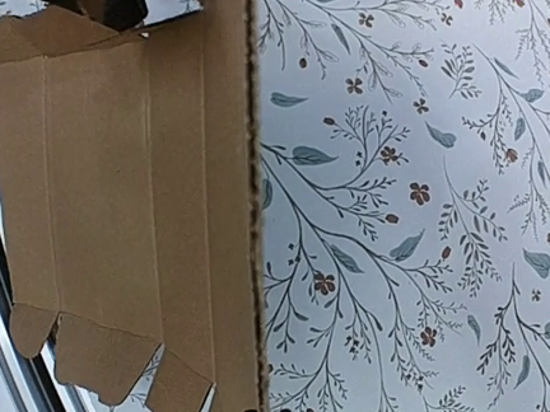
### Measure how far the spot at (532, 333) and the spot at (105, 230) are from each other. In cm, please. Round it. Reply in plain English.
The actual distance between the spot at (532, 333) and the spot at (105, 230) is close to 32 centimeters.

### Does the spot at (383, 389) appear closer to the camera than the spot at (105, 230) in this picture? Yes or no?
no

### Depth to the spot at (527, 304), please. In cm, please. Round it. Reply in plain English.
From the lens, the spot at (527, 304) is about 30 centimeters away.

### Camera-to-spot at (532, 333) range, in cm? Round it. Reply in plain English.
The depth at the spot at (532, 333) is 30 centimeters.

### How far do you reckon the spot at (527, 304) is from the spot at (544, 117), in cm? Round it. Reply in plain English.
A straight line from the spot at (527, 304) to the spot at (544, 117) would be 16 centimeters long.

